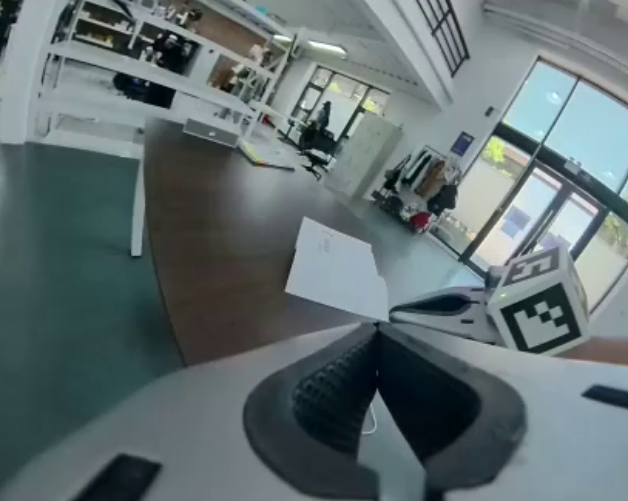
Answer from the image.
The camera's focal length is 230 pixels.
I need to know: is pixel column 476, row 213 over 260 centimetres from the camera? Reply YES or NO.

YES

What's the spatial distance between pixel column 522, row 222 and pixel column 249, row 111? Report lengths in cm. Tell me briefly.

The distance from pixel column 522, row 222 to pixel column 249, row 111 is 464.0 centimetres.

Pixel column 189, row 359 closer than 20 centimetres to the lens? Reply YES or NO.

NO

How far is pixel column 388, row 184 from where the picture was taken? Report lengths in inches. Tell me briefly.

Pixel column 388, row 184 is at a depth of 167.9 inches.

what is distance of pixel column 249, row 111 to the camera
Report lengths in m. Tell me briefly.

Pixel column 249, row 111 is at a depth of 2.088 metres.

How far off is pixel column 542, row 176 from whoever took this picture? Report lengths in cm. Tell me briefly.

The distance from the camera to pixel column 542, row 176 is 274.2 centimetres.

